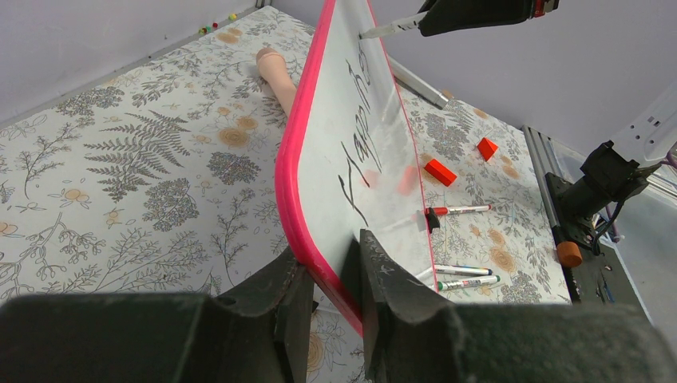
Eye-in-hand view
- viewer distance to the spot at pixel <48, 138>: 0.359 m
- viewer distance to the spot at pixel <628, 287>: 0.541 m
- viewer distance to the spot at pixel <226, 123>: 0.475 m
- viewer distance to the spot at pixel <370, 133>: 0.233 m
- viewer distance to the spot at pixel <36, 224>: 0.295 m
- viewer distance to the spot at pixel <660, 304>: 0.545 m
- the spot at pixel <209, 219> distance from viewpoint: 0.362 m
- the spot at pixel <370, 133> / the spot at pixel <36, 224> distance: 0.300 m
